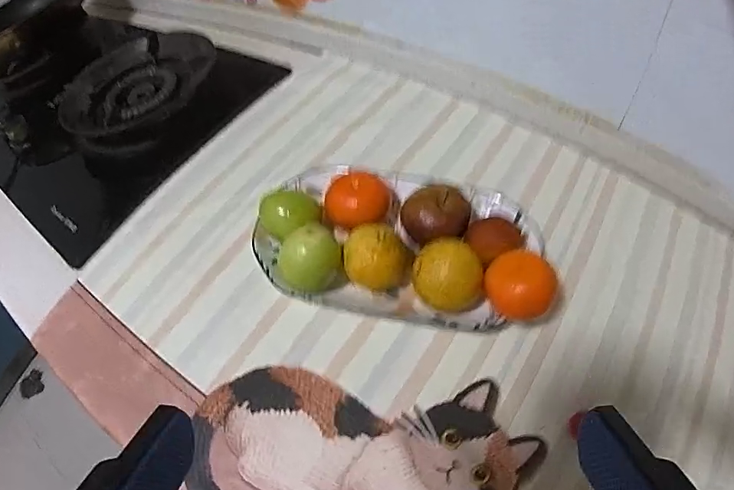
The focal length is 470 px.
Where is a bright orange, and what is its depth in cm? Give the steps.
Position in the image: (520, 285)
Edge pixels: (507, 252), (535, 319)
Span in pixels = sqrt((535 - 507)^2 + (319 - 252)^2) = 73 px
Physical span: about 5.9 cm
Distance from the camera = focal length * physical span / span in pixels = 470 * 5.9 / 73 = 38.0 cm
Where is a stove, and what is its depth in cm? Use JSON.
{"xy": [128, 111], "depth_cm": 55.4}
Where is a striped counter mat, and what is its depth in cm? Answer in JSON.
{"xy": [649, 241], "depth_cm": 47.5}
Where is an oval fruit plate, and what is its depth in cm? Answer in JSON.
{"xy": [522, 230], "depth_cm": 44.8}
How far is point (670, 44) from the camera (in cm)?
37.9
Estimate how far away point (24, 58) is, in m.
0.606
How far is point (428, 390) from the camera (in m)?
0.391
